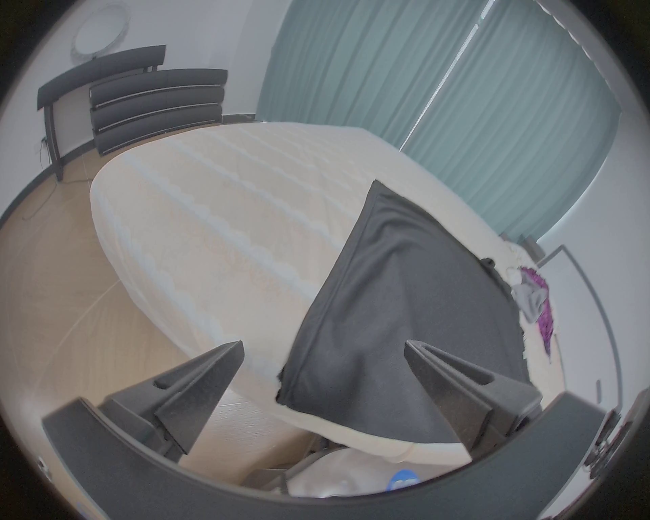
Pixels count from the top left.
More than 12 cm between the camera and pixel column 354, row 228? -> Yes
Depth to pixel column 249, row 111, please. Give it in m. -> ~1.513 m
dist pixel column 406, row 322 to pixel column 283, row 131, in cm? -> ~52.9 cm
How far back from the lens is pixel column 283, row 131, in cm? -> ~41.4 cm
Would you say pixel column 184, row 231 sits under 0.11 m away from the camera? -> No
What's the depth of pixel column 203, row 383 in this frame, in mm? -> ~53 mm
